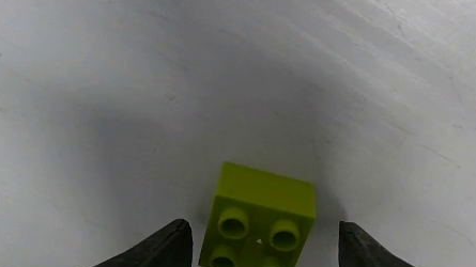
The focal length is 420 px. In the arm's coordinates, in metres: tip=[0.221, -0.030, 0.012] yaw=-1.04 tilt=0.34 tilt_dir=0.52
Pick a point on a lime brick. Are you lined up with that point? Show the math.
Lime brick: pixel (260, 224)
Spot straight below the gripper: (263, 230)
Offset right in the image ≈ 0.000 m
Offset up in the image ≈ 0.014 m
Image right, in the arm's axes = (cos(yaw), sin(yaw)) = (cos(-1.04), sin(-1.04)) = (0.506, -0.862)
Image up, in the arm's axes = (-sin(yaw), cos(yaw)) = (0.862, 0.506)
Move = offset right × image right + offset up × image up = 0.000 × (0.506, -0.862) + 0.014 × (0.862, 0.506) = (0.012, 0.007) m
New position = tip + move = (0.221, -0.030) + (0.012, 0.007) = (0.233, -0.023) m
Length of the move = √(0.012² + 0.007²) = 0.014 m
Lined up (within 0.02 m)? 0.014 < 0.02, so yes
